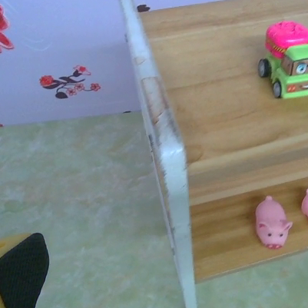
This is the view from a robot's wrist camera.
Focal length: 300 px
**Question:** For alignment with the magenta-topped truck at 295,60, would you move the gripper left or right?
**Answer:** Right

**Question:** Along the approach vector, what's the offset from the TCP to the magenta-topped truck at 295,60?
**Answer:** About 11 cm

